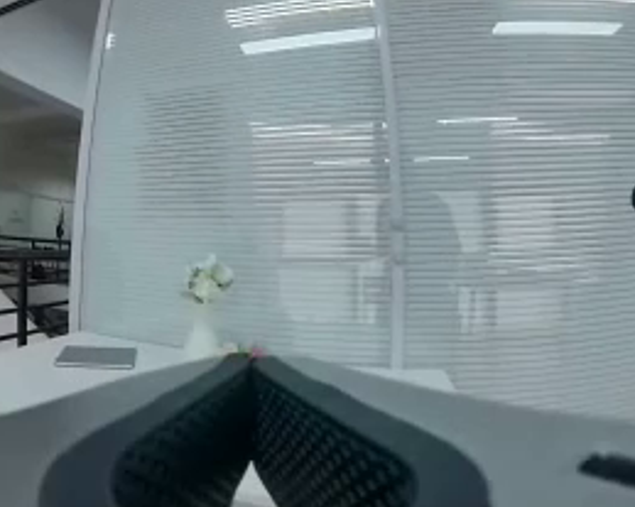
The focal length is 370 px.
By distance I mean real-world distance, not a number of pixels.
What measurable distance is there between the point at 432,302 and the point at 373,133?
552 mm

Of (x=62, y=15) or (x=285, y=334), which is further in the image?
(x=62, y=15)

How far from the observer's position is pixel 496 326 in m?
1.12

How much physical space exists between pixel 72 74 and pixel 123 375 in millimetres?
2385

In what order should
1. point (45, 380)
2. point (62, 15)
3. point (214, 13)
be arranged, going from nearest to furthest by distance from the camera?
point (45, 380)
point (214, 13)
point (62, 15)

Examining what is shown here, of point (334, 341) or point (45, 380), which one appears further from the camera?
point (334, 341)

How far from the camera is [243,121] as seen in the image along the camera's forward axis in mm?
1182

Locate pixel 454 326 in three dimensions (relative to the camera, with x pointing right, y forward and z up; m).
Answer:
(0.415, 1.129, -0.227)

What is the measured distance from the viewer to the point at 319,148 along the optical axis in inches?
45.72

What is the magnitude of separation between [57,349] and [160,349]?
1.076 ft

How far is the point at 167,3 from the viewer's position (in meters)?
1.20

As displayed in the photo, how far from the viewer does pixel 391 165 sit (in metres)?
1.13

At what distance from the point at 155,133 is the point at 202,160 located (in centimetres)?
22.3

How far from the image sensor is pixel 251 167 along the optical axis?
118.1cm

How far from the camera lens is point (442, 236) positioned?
3.700ft

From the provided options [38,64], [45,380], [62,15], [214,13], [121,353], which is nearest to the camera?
[45,380]

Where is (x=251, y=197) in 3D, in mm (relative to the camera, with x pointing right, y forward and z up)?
(-214, 1182, 182)

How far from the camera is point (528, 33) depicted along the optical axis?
108.3 cm

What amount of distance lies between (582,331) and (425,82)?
944 mm

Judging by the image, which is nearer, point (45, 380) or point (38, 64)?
point (45, 380)

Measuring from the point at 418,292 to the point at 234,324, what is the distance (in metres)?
0.58

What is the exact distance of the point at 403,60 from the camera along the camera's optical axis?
44.17 inches

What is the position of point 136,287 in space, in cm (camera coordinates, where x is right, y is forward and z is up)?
(-62.9, 121.1, -13.8)
